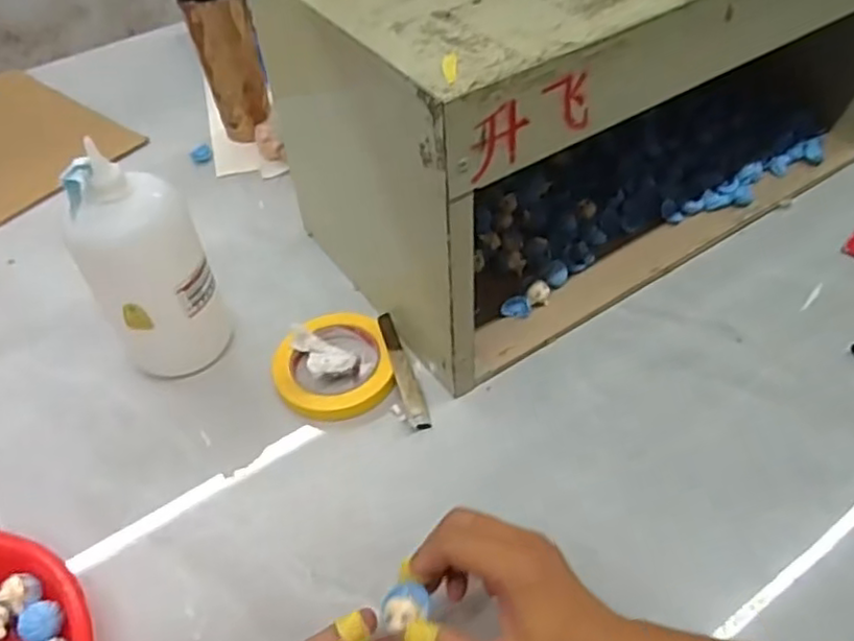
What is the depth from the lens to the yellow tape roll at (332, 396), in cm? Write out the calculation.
Edge pixels: (270, 368), (393, 368)
Actual span across the view ≈ 10.7 cm
Apparent span = 393 − 270 = 123 px
Focal length ≈ 690 px
Distance from the camera = focal length × actual span / apparent span = 690 × 10.7 / 123 = 60.0 cm
